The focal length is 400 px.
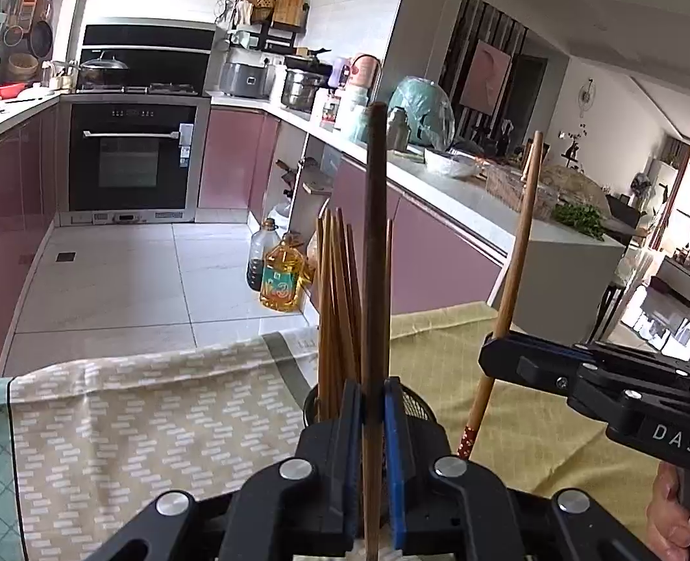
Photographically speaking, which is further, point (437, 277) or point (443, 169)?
point (443, 169)

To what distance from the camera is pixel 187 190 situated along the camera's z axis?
2.25m

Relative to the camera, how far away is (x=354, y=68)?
1677 millimetres

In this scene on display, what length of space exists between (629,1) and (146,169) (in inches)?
125.40

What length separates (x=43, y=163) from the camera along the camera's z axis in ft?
5.14

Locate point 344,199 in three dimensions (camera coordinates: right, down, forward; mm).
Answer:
(-4, -289, 1402)

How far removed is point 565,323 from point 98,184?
2.37 meters

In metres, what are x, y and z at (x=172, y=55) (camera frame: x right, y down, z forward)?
(-1.105, -1.416, 2.070)

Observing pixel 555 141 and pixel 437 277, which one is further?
pixel 555 141

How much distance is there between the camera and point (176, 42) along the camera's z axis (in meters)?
2.06

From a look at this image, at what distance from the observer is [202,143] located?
2.13 m

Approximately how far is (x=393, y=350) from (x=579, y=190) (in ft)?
6.98

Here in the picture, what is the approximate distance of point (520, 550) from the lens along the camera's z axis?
0.05m

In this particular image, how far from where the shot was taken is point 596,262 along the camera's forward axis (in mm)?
964

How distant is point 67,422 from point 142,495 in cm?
9.4

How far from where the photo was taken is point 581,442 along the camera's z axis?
376 millimetres

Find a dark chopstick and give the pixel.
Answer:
(375, 283)

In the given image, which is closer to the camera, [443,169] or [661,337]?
[443,169]
